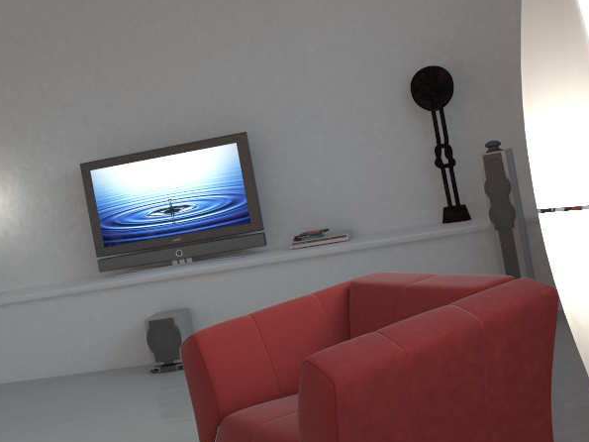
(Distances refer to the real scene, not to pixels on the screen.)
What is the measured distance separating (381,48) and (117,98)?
213 centimetres

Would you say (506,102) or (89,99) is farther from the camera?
(89,99)

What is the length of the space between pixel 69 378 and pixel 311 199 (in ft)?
7.39

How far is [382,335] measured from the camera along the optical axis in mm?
2742

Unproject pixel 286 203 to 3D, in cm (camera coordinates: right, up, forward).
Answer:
(-6, 14, 681)

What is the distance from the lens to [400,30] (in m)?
6.55

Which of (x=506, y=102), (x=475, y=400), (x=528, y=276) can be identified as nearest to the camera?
(x=475, y=400)

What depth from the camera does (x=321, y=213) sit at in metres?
6.77

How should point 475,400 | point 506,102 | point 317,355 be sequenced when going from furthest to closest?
point 506,102
point 475,400
point 317,355

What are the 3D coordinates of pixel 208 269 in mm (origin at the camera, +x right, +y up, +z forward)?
(-619, -343, 6284)

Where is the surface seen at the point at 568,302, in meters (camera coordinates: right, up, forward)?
(0.60, -0.18, 1.98)

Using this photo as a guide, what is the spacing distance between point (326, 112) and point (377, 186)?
69 cm

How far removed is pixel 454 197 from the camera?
637 centimetres

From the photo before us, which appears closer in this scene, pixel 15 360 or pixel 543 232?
pixel 543 232

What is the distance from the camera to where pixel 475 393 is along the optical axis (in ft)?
9.28

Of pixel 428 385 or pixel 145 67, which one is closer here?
pixel 428 385

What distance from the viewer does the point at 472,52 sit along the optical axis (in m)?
6.48

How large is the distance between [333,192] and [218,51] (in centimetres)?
142

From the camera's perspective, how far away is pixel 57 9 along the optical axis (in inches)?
274

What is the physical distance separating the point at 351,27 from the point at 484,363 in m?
4.23

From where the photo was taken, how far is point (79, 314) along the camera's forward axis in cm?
653

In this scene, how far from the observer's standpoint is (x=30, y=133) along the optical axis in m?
7.11

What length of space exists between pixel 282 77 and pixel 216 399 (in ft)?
12.7
